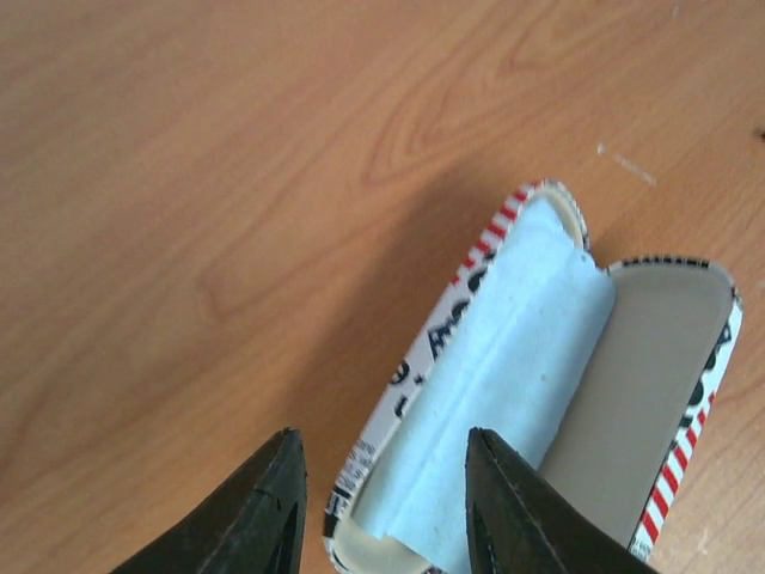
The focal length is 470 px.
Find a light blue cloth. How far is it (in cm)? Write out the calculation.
Location: (506, 377)
Opposite edges: (410, 547), (581, 250)
Apparent span = sqrt((581 - 410)^2 + (547 - 250)^2) = 343 px
Physical span: about 13.6 cm
Distance from the camera = focal length * physical span / apparent span = 470 * 13.6 / 343 = 18.6 cm
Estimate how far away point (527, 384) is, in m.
0.19
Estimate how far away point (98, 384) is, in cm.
19.0
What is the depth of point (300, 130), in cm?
22.5
